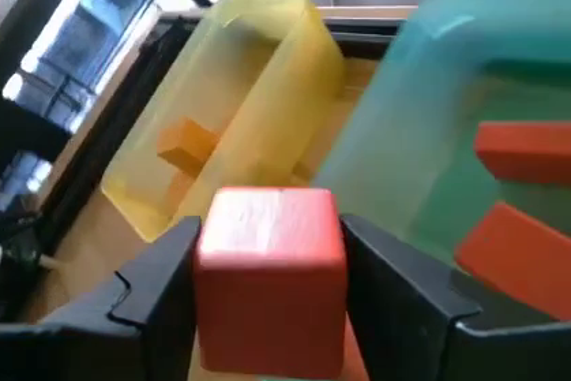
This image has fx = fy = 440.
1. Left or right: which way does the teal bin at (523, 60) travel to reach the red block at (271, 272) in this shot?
Left.
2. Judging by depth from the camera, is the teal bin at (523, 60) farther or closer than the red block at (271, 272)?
Farther.
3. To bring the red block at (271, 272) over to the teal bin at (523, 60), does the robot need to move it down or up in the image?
Up.
